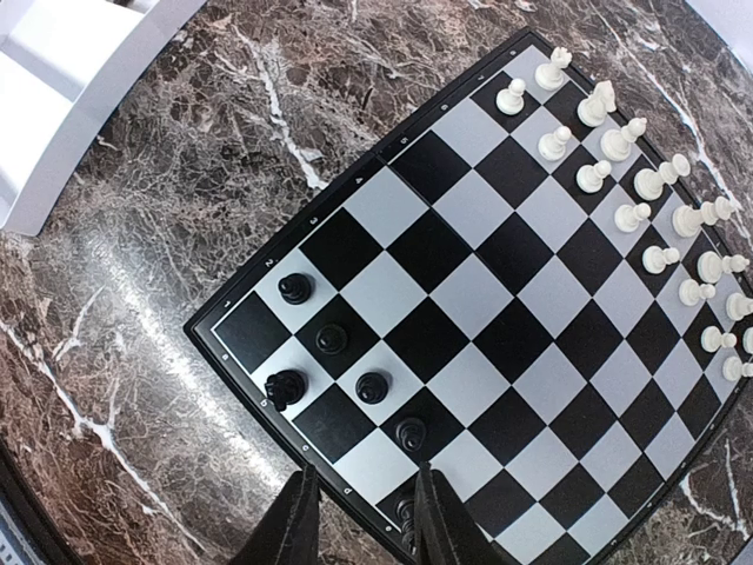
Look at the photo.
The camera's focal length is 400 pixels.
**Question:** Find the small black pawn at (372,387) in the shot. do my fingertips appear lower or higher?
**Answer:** Lower.

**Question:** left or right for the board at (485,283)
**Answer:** Right.

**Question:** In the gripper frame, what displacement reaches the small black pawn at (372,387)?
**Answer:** 0.3 cm to the right, then 3.9 cm down, then 8.7 cm forward.

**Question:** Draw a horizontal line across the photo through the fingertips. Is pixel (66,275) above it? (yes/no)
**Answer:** Yes.

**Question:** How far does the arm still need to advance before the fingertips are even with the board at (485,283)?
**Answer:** 11.6 cm.

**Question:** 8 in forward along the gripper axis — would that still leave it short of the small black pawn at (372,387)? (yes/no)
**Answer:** No.

